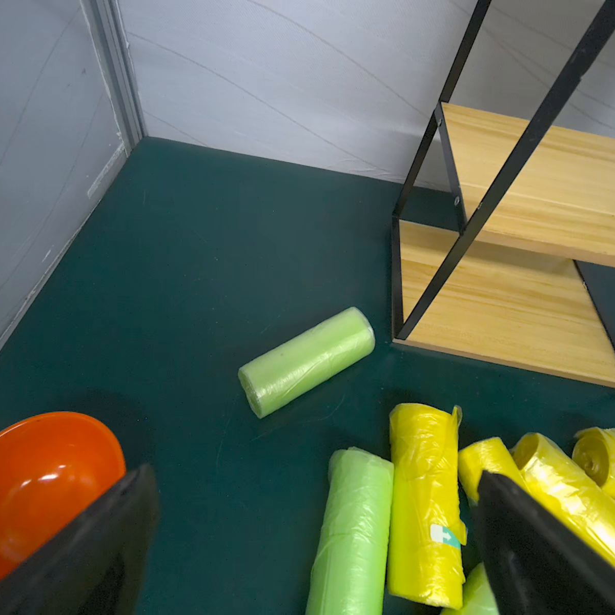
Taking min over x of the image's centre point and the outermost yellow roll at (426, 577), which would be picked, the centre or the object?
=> the centre
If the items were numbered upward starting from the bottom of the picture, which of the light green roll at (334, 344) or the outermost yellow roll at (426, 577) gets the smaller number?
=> the outermost yellow roll
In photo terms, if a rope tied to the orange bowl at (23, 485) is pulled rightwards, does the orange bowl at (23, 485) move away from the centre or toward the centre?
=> toward the centre
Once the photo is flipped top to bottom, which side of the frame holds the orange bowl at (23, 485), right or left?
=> left
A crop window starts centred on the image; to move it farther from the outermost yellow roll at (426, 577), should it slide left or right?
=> left
